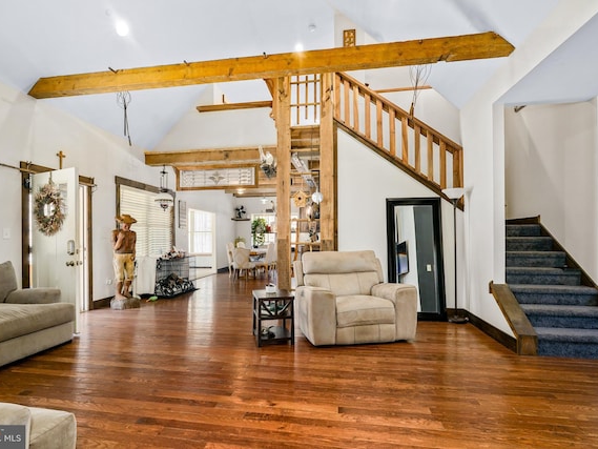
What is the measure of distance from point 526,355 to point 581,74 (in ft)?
8.60

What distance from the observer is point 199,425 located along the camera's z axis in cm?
203

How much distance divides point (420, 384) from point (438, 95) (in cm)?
467

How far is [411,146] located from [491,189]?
1.77m

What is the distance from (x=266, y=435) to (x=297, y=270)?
225 cm

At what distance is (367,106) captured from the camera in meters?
5.02

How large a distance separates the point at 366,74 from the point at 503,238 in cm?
395

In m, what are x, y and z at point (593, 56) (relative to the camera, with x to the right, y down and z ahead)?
(2.39, -1.37, 2.87)

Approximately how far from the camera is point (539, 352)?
3305 mm

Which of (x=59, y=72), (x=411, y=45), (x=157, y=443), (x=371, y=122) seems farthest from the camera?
(x=371, y=122)

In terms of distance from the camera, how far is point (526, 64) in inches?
124

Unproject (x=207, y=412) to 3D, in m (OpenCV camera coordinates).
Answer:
(-0.58, 1.20, 2.18)

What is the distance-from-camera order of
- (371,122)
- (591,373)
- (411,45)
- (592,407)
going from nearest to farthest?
1. (592,407)
2. (591,373)
3. (411,45)
4. (371,122)

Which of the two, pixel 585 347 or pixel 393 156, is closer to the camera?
pixel 585 347

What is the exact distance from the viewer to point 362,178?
500 centimetres

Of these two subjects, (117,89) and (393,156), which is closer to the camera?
(117,89)

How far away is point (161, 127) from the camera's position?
663cm

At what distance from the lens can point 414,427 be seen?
204 centimetres

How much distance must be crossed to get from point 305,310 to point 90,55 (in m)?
4.00

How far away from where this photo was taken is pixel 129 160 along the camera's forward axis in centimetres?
635

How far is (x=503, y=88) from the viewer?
3.58 metres

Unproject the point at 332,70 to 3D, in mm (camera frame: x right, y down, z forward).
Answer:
(353, -1620, 3643)

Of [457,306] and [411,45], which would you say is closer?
[411,45]
